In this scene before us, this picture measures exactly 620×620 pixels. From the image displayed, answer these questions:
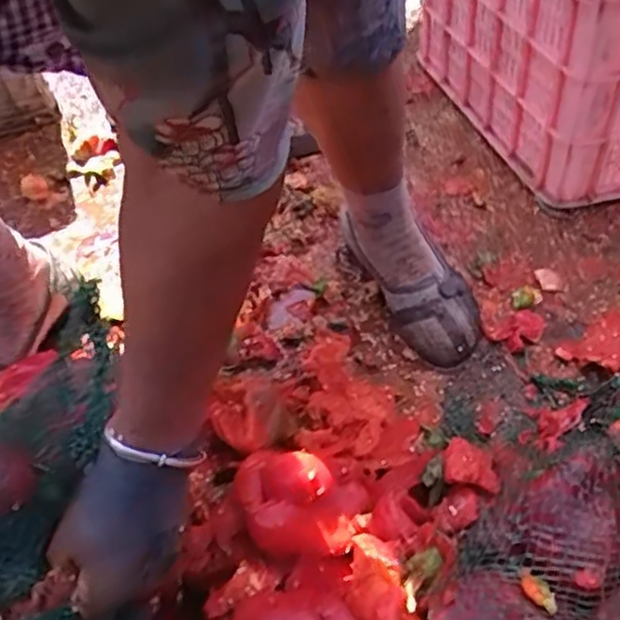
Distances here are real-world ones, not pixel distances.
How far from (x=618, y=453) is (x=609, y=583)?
0.284 feet

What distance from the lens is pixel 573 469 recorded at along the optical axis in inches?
16.28

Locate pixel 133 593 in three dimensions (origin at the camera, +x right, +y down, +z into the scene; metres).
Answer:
(-0.109, 0.178, 0.417)

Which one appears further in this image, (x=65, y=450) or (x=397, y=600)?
(x=65, y=450)

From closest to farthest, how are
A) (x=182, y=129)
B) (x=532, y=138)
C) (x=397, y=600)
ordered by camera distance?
1. (x=182, y=129)
2. (x=397, y=600)
3. (x=532, y=138)

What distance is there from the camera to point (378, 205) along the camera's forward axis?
26.27 inches

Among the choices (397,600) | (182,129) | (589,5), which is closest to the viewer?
(182,129)

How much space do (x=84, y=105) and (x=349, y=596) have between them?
958mm

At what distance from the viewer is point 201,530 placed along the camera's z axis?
498 millimetres

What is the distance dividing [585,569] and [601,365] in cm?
30.6

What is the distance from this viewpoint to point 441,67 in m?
1.071

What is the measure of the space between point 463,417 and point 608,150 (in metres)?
0.418

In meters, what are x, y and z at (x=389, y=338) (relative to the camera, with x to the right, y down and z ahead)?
(0.087, 0.031, 0.697)

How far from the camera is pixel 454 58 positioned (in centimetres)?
102.7

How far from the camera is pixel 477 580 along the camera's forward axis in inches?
14.83

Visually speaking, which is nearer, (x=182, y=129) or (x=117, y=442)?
(x=182, y=129)

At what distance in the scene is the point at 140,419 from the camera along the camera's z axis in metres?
0.398

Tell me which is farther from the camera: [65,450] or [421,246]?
[421,246]

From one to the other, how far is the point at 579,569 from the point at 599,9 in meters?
0.564

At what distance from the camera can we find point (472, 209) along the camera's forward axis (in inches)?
33.07

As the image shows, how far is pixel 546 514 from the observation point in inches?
15.90

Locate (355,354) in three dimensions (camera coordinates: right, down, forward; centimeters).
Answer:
(4.9, 4.7, 68.7)

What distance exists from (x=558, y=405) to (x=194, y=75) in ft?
1.601
